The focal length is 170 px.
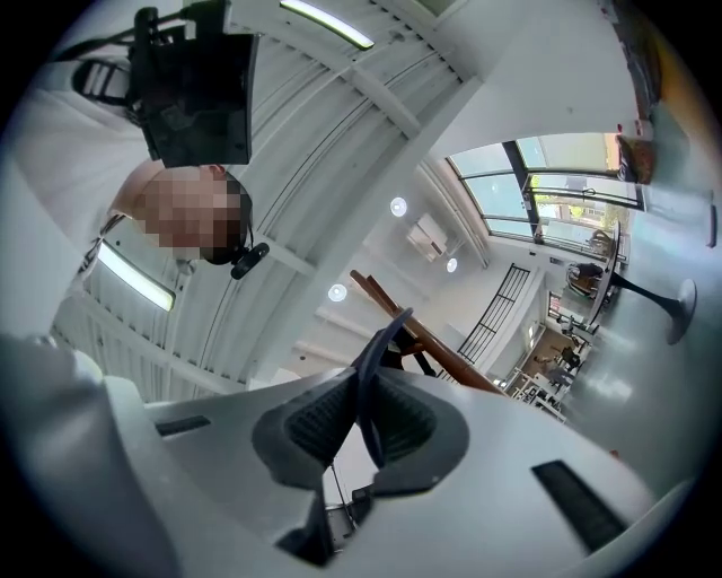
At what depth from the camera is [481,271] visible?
6.23 metres

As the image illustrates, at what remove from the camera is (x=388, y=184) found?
5.043ft

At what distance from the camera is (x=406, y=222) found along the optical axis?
17.059 feet

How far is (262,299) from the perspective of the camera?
1732 mm

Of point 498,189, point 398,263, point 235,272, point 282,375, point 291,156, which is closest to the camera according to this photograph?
point 235,272

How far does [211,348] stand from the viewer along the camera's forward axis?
5.456ft

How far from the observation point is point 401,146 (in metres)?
1.67

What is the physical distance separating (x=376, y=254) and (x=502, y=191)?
4168 millimetres

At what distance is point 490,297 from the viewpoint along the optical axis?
549.7cm

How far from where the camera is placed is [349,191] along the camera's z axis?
1.68m

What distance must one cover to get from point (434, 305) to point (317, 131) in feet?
24.05

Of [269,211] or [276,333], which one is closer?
[269,211]

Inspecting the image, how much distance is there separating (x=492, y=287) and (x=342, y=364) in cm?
689.5

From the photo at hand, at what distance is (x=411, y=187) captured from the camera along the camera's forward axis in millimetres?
4628

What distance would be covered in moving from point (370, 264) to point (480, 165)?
427.2 centimetres

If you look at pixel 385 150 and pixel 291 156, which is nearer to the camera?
pixel 291 156

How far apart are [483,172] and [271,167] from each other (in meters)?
4.94

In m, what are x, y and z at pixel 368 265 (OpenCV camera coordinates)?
(0.201, -0.596, 5.493)

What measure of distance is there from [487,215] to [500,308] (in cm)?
328.0

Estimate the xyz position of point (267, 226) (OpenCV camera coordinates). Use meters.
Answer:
(-0.934, -0.573, 1.516)

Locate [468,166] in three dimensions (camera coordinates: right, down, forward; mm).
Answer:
(2897, -3200, 3634)

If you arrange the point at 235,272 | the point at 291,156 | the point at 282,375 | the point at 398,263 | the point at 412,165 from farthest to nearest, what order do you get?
the point at 398,263, the point at 282,375, the point at 412,165, the point at 291,156, the point at 235,272
